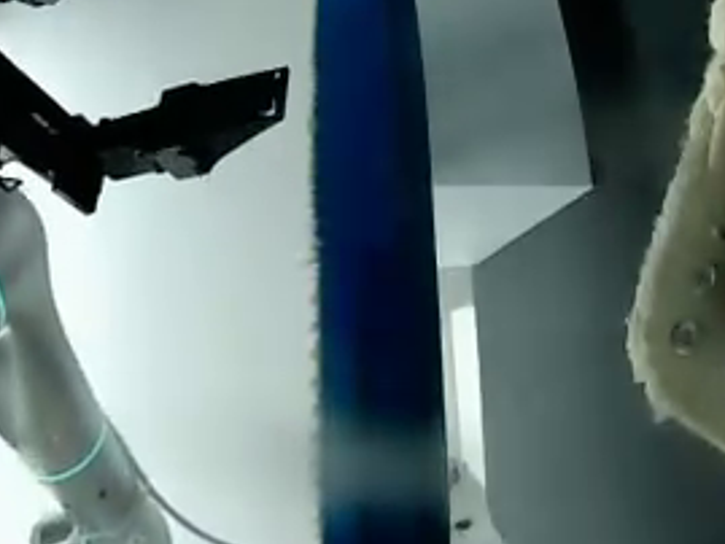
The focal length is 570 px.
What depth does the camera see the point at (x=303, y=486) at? 153.8 cm
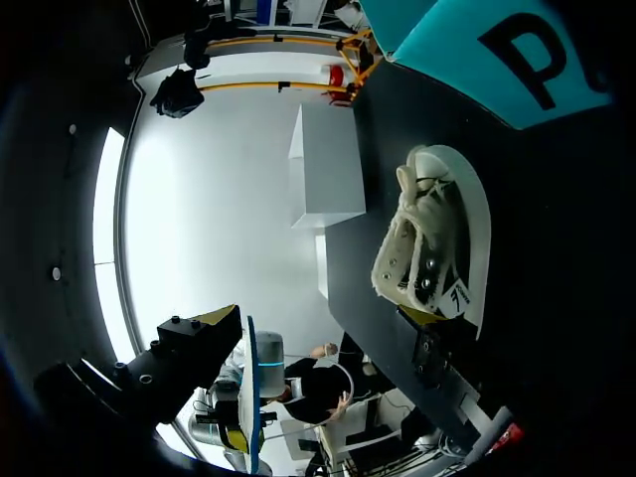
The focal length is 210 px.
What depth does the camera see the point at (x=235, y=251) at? 156.3 cm
